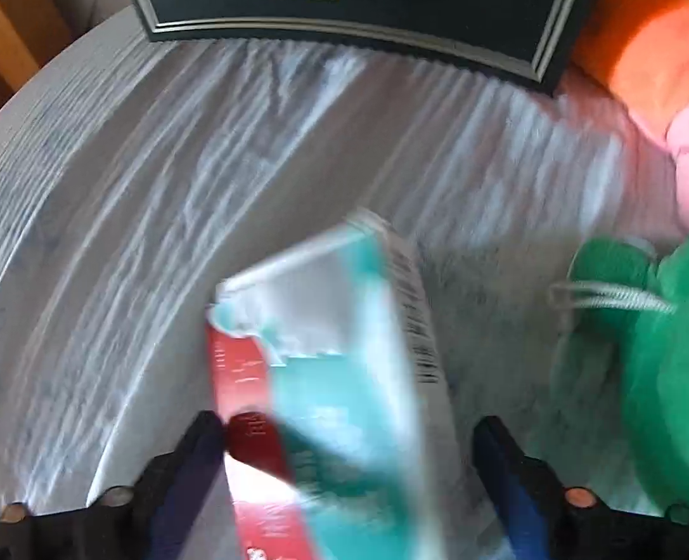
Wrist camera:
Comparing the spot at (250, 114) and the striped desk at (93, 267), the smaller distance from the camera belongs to the striped desk at (93, 267).
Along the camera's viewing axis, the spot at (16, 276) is 15 cm out.
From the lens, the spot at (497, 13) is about 15 cm away.
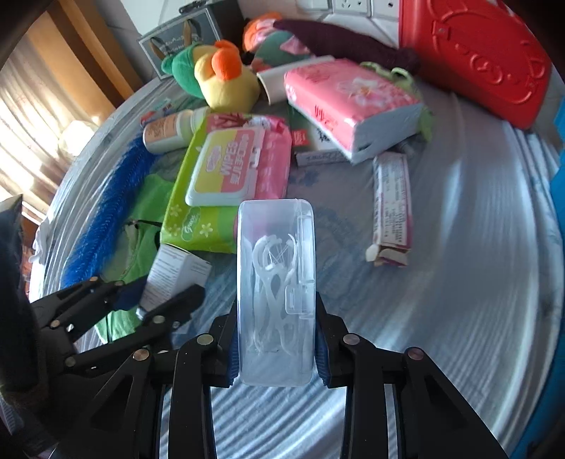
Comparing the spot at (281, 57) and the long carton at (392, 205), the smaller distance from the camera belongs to the long carton at (392, 205).
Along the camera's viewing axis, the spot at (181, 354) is 6 cm out.
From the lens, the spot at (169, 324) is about 11 cm away.
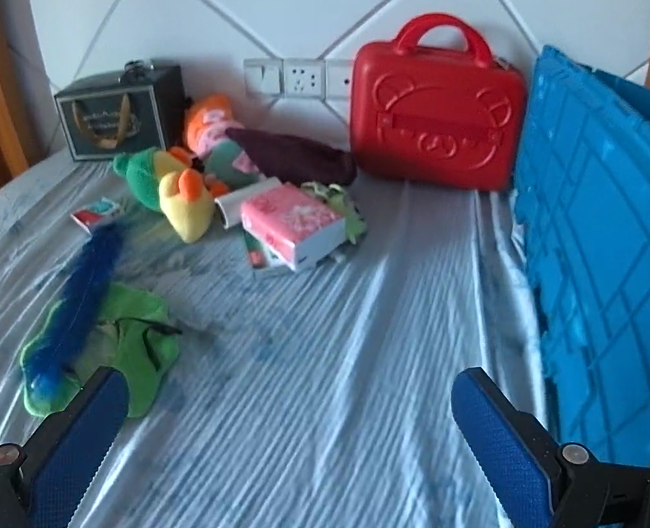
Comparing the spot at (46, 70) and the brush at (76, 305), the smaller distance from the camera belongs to the brush at (76, 305).
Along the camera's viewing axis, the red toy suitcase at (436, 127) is 59 cm out.
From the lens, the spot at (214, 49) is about 69 cm away.
